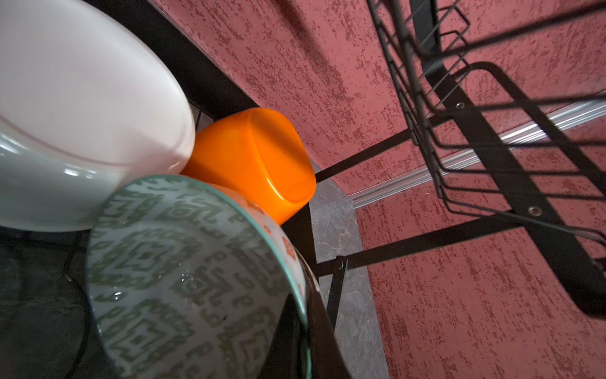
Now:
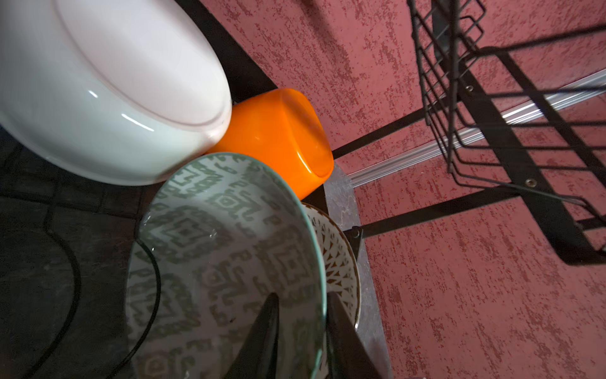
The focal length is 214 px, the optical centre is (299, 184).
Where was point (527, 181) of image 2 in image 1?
[531, 209]
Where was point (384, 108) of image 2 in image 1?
[382, 127]
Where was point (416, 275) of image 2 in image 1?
[423, 306]
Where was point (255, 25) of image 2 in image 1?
[246, 48]
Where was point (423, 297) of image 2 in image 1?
[432, 331]
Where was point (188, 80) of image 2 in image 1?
[135, 100]
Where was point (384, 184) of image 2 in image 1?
[388, 205]
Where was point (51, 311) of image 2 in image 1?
out of view
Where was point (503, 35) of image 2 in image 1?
[502, 52]
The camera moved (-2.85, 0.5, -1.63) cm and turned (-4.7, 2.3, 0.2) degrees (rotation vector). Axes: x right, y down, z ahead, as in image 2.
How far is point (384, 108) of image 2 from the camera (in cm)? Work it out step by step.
In image 1: (382, 127)
Lens distortion: small
Corrected for the turn = (382, 127) rotated by (4.7, -2.3, -0.2) degrees = (374, 108)
Disparity in x = 374 - 384 = -10 px
Pixels from centre = 374 - 299 = 75 px
Depth = (focal length × move right - pixels from centre × move ahead) / disparity = (214 × (-2.85) - 75 × (-1.63)) / (-10) = (-609.9 - (-122.25)) / (-10) = -487.65 / (-10) = 48.8 cm
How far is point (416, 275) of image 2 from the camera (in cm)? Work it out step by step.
In image 1: (423, 306)
Lens distortion: small, but non-square pixels can throw off triangulation
Depth ≈ 55.0 cm
